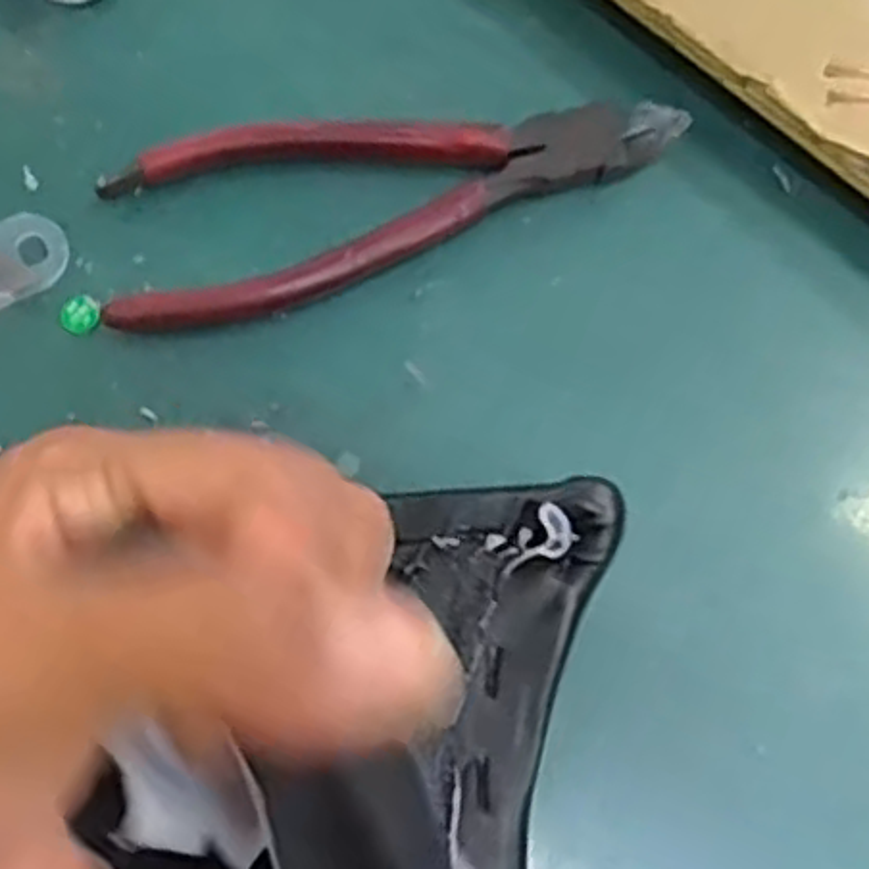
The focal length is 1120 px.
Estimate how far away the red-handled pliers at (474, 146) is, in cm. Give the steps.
Edge pixels: (108, 198), (669, 108)
Real size across the view: about 15.2 cm
Apparent size = sqrt((669 - 108)^2 + (198 - 108)^2) = 568 px
Distance = focal length * real size / apparent size = 1120 * 15.2 / 568 = 30.0 cm
